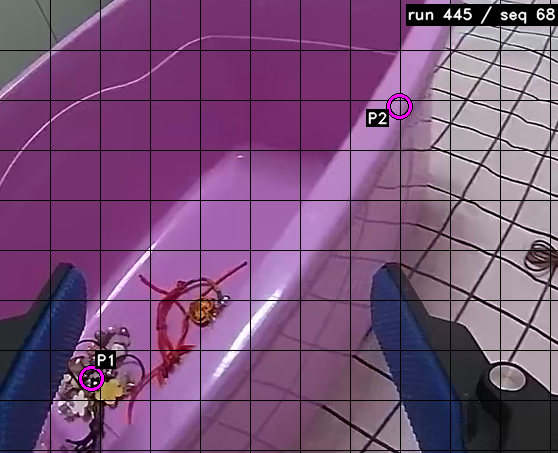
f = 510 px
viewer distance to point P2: 19.4 cm
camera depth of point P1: 34.8 cm
